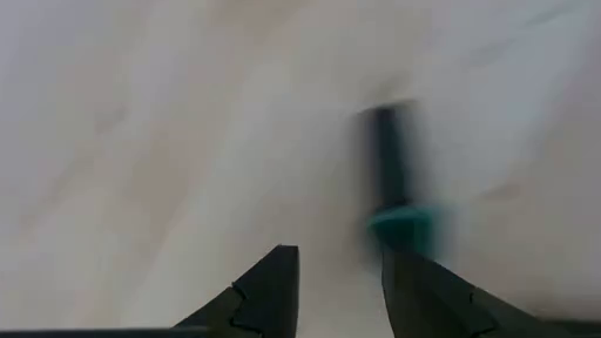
Query: Along the viewing direction, how far away is the spot at pixel [495, 136]?
Result: Approximately 5.1 inches
Query: What's the camera's distance to the spot at pixel [194, 119]?
Result: Approximately 5.5 inches
Query: Depth to the spot at pixel [209, 4], please.
Result: Approximately 5.5 inches
